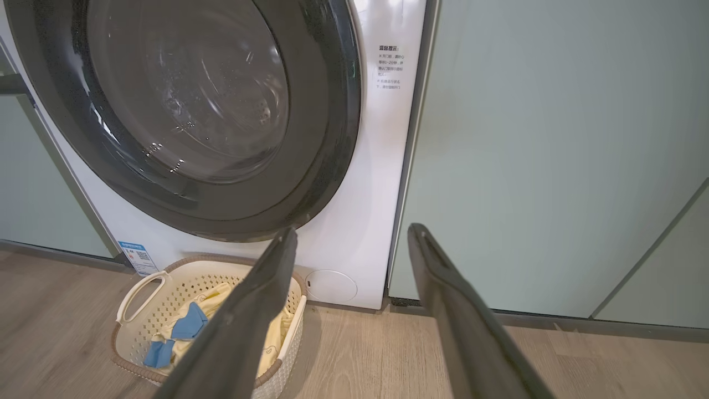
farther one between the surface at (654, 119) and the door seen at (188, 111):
the door seen at (188, 111)
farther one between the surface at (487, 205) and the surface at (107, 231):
the surface at (107, 231)
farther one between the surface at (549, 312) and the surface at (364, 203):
the surface at (549, 312)
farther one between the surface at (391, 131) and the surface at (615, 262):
the surface at (615, 262)
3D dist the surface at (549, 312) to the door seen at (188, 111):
746 mm
